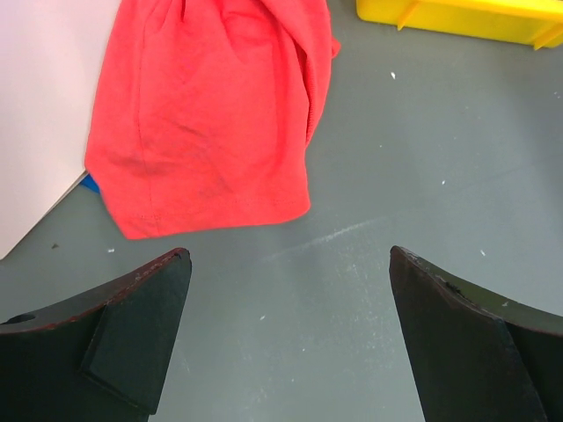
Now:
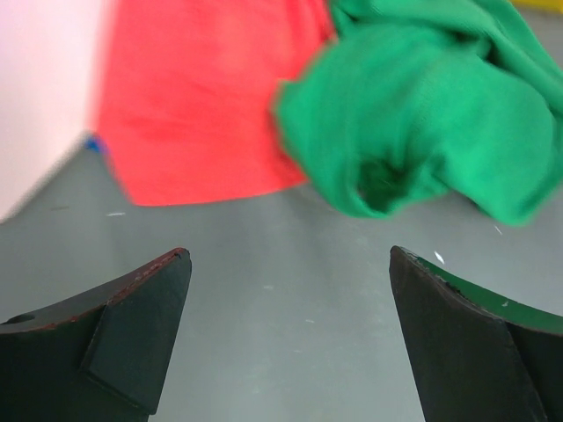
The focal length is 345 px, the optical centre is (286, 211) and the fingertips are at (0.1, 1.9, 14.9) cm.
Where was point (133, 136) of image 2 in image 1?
[123, 175]
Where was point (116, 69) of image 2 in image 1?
[103, 110]
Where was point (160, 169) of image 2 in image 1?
[152, 205]
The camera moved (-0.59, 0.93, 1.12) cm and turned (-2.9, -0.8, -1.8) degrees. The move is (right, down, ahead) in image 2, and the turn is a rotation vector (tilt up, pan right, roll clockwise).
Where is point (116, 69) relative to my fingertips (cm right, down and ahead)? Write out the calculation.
In image 1: (103, 110)
Lens distortion: small, but the point shifts too little to triangulate reliably
Estimated depth ≈ 20.2 cm
Right of the camera ≈ -10.1 cm
Down from the camera ≈ -8.5 cm
From the fingertips = (right, down, depth) − fingertips = (-10.1, -8.5, 20.2) − (0.1, 1.9, 14.9) = (-10.2, -10.4, 5.3) cm
Between the fingers? no
